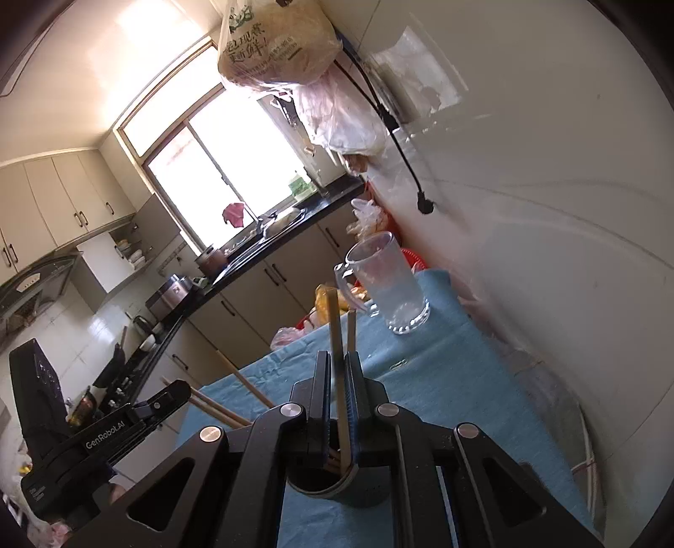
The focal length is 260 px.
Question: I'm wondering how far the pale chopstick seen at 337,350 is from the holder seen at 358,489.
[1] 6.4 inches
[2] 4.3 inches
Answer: 1

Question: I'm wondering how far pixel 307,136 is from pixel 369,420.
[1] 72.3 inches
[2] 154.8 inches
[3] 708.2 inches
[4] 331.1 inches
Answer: 1

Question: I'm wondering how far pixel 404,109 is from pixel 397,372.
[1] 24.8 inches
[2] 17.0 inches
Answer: 2

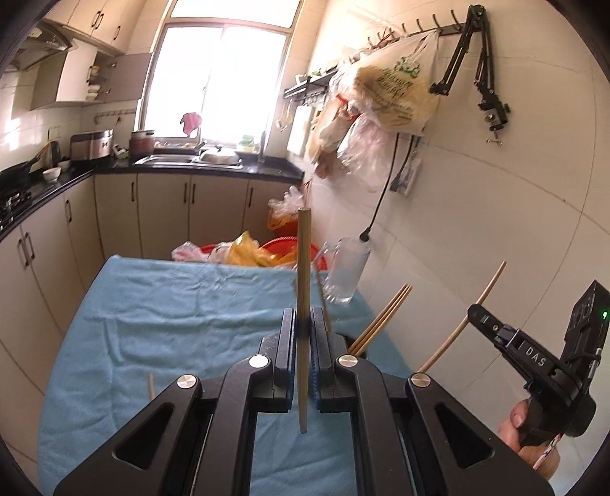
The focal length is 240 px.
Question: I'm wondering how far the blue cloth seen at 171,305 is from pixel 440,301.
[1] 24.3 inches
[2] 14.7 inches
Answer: 1

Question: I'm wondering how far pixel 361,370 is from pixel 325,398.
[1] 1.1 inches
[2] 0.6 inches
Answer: 2

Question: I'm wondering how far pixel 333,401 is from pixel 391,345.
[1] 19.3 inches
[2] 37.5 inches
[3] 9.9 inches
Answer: 1

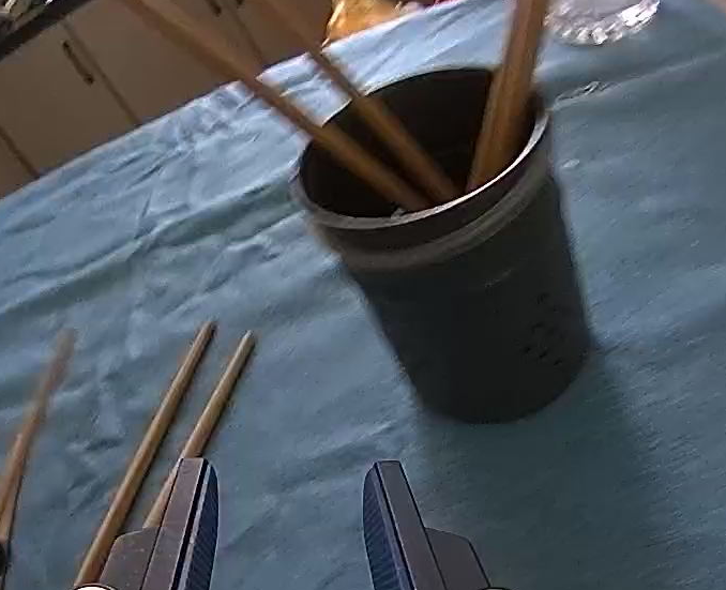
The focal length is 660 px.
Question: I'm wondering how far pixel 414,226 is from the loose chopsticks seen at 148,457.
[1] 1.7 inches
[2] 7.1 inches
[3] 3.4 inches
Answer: 2

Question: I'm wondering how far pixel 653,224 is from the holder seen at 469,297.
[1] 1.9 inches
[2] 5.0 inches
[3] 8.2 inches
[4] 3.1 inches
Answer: 2

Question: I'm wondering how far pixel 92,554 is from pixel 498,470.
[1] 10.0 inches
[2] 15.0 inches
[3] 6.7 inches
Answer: 3

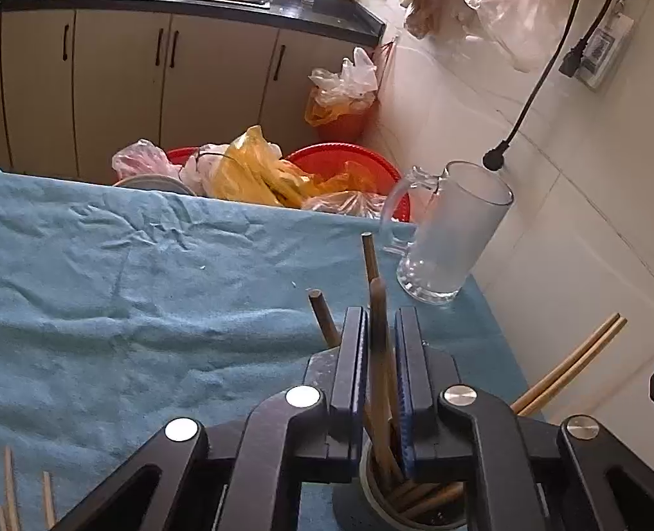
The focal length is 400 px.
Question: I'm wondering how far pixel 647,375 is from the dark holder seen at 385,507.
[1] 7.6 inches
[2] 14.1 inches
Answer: 2

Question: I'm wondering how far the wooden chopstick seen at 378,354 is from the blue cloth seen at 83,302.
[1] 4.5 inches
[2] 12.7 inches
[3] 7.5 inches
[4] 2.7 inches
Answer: 2

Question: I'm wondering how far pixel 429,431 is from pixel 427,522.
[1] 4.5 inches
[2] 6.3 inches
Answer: 2

